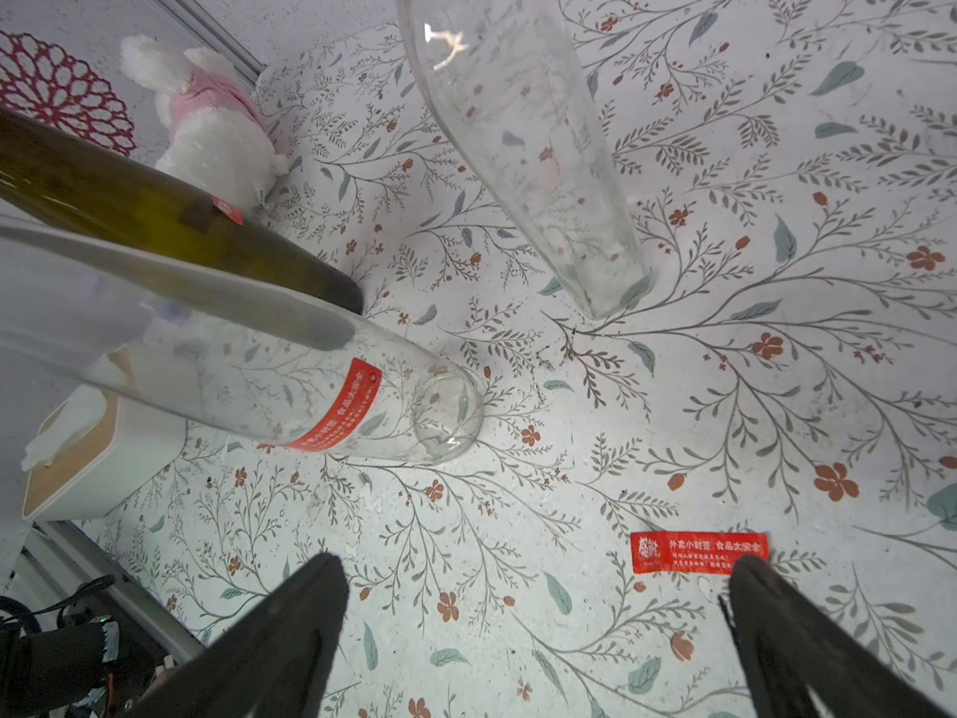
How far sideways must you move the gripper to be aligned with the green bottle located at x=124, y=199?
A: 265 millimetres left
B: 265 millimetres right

A

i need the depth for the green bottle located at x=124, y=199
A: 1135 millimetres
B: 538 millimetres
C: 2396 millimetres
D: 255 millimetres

D

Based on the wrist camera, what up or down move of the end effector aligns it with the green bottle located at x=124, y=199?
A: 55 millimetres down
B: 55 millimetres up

B

